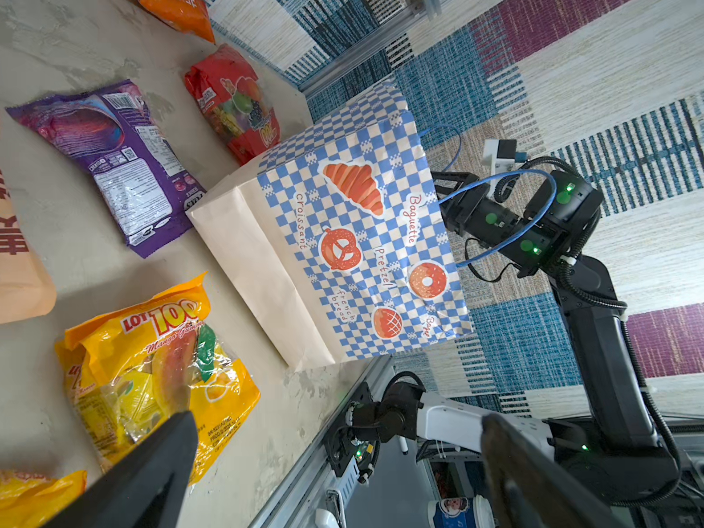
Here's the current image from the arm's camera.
does the blue-and-white checked paper bag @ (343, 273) fall within 210 millimeters of gripper tips
(yes/no)

No

does the purple berry packet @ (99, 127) fall within 600 millimeters of gripper tips
(yes/no)

Yes

